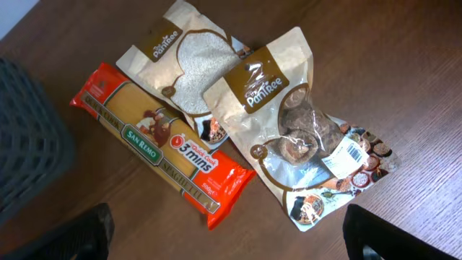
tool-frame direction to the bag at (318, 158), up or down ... down
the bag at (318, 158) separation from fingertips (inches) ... 9.5
